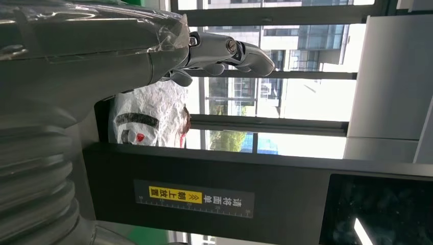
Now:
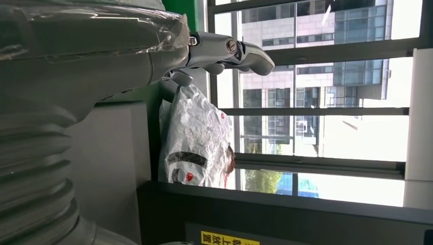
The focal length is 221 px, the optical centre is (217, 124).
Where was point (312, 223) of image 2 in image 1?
[246, 175]
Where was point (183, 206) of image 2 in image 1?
[130, 165]
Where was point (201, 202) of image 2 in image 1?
[147, 161]
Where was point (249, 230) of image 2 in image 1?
[192, 184]
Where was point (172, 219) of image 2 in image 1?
[121, 177]
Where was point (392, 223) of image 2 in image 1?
[310, 172]
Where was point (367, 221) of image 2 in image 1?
[291, 172]
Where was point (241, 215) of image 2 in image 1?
[184, 170]
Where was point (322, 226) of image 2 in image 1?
[255, 178]
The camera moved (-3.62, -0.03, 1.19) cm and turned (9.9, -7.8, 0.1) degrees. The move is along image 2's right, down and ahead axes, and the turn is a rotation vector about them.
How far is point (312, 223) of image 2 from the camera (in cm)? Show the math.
In image 1: (246, 175)
Lens distortion: small
Corrected for the turn = (246, 175) rotated by (-9.9, 7.8, -0.1) degrees = (280, 219)
Parallax in x = 280 - 312 = -32 px
Pixels from centre = 280 - 217 = 63 px
Depth = (focal length * move right - pixels from centre * move ahead) / parallax = (221 * (-3.62) - 63 * 1.19) / (-32) = (-800.02 - 74.97) / (-32) = -874.99 / (-32) = 27.3 cm
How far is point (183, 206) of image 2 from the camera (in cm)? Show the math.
In image 1: (130, 165)
Lens distortion: small
Corrected for the turn = (130, 165) rotated by (-9.9, 7.8, -0.1) degrees = (160, 204)
Parallax in x = 160 - 183 = -23 px
Pixels from centre = 160 - 217 = -57 px
Depth = (focal length * move right - pixels from centre * move ahead) / parallax = (221 * (-3.62) - (-57) * 1.19) / (-23) = (-800.02 - (-67.83)) / (-23) = -732.19 / (-23) = 31.8 cm
